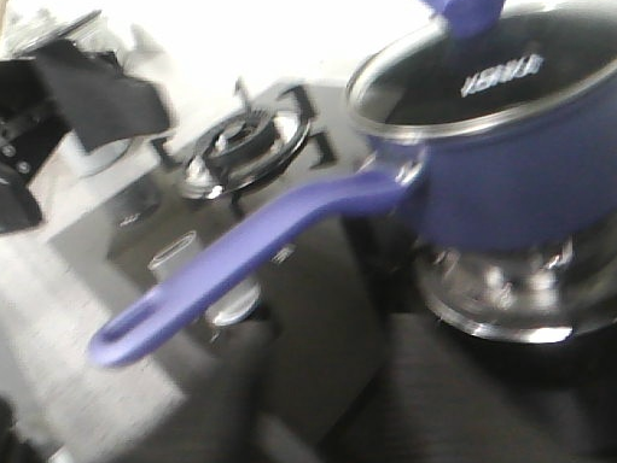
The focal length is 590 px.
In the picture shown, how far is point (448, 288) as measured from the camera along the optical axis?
1.315 feet

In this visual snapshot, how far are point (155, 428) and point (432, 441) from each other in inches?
1.64

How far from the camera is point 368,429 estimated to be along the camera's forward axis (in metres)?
0.352

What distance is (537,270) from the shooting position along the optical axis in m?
0.361

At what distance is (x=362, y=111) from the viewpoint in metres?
0.316

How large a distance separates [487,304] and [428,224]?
9.1 centimetres

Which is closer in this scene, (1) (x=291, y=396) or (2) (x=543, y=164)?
(2) (x=543, y=164)

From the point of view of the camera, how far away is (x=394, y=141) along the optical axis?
287 millimetres

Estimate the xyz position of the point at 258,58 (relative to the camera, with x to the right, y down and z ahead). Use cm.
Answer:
(-9.2, -32.3, 109.3)

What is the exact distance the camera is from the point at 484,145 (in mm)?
261

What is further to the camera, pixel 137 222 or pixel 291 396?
pixel 137 222

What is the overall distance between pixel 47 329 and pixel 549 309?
486 millimetres

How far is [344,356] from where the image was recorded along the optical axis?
406 millimetres

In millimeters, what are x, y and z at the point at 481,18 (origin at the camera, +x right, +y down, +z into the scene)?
(83, -103, 279)

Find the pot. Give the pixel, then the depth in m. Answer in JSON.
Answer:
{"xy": [533, 154], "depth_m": 0.261}

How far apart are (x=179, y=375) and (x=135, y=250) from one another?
9.50 inches

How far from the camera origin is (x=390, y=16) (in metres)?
0.789

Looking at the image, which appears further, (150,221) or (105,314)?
(150,221)

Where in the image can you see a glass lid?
[499, 62]
